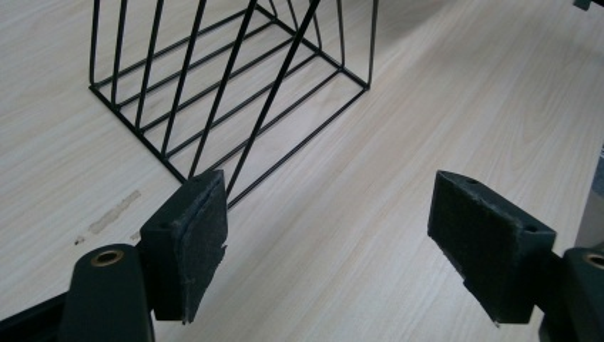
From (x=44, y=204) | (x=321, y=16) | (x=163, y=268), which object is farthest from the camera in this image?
(x=321, y=16)

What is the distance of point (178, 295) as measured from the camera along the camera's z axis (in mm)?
70

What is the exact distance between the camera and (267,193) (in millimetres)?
239

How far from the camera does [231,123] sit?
0.265m

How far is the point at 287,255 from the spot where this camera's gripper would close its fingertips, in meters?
0.120

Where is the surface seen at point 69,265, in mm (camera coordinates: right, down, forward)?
(-148, 60, 195)

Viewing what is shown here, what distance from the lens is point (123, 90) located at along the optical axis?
26.6cm

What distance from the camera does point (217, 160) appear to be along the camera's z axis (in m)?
0.246

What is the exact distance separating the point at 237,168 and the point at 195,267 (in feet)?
0.439

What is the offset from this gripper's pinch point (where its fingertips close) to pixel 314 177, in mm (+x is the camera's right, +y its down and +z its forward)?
(0, -2, 139)

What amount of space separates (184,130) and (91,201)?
0.084 m

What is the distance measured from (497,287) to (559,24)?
0.523m

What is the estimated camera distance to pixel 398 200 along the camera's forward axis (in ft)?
0.835

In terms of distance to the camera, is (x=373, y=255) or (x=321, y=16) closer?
(x=373, y=255)

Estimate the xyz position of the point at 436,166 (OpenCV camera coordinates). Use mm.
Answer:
(120, -5, 277)

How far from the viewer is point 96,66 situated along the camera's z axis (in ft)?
0.897

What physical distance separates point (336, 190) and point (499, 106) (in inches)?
8.45

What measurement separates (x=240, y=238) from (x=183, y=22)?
0.777 feet

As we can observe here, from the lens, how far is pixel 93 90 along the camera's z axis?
0.255m

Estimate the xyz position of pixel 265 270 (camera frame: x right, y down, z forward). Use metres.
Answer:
(-0.025, 0.068, 0.213)

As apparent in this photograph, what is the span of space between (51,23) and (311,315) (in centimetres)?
34.9

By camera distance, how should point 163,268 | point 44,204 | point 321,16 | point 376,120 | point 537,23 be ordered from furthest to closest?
point 537,23
point 321,16
point 376,120
point 44,204
point 163,268

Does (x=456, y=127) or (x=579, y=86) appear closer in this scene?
(x=456, y=127)

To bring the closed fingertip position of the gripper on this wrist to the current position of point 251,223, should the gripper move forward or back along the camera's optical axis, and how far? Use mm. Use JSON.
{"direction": "forward", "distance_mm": 113}

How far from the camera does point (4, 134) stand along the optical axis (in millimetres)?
231

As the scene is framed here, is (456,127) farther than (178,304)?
Yes

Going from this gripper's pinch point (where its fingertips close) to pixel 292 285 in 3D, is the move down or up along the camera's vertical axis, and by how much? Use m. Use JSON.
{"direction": "down", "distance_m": 0.071}
